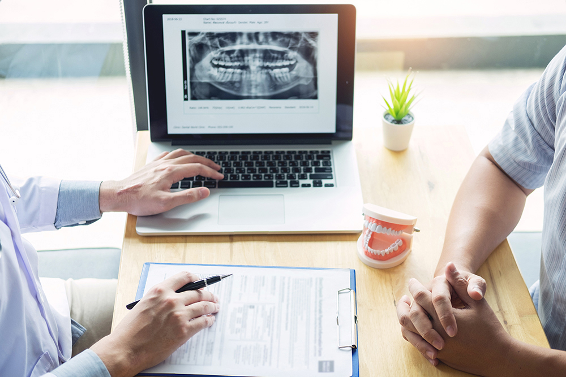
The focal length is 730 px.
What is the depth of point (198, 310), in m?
0.936
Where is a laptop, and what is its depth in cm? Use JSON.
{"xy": [256, 115], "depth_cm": 119.3}
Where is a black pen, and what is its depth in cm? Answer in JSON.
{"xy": [192, 286], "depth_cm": 96.1}
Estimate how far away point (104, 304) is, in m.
1.186
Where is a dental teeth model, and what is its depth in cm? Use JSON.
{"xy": [385, 237], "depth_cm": 100.8}
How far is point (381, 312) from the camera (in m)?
0.972
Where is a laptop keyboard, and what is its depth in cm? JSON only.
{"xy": [267, 169], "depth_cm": 116.7}
